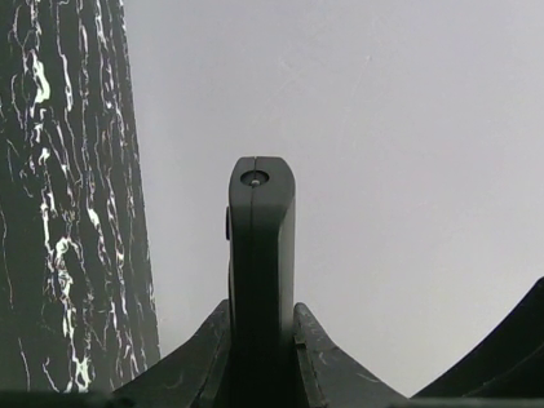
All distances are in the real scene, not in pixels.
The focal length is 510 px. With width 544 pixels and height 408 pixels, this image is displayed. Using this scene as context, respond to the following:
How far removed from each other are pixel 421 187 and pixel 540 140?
180 mm

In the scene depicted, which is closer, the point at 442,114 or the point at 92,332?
the point at 92,332

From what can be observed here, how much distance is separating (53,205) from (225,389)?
1.222 ft

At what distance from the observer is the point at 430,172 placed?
739mm

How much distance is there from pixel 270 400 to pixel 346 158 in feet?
2.163

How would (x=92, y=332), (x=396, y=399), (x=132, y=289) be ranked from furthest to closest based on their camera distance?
(x=132, y=289) > (x=92, y=332) > (x=396, y=399)

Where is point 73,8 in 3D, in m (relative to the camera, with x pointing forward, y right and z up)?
(0.513, -0.198, 0.193)

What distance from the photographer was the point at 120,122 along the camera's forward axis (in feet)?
2.043

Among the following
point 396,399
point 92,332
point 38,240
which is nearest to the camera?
point 396,399

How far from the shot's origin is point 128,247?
0.596 metres

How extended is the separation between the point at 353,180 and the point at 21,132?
0.475m

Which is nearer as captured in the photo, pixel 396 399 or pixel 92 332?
pixel 396 399

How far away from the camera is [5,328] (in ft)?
1.078

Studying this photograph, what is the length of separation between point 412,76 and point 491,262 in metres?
0.294

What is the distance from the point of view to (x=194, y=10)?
756mm

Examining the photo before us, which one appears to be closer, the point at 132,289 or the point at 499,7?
the point at 132,289

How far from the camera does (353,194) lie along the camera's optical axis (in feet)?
2.438

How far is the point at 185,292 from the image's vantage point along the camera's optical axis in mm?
748

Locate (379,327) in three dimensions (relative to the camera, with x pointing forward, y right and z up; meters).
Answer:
(0.741, 0.160, -0.185)

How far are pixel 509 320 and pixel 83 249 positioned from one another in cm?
39.3

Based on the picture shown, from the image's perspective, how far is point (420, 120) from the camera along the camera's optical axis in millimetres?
740

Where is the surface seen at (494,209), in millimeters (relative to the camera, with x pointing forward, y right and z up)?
(733, 322, -9)

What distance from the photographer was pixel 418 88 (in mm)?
741
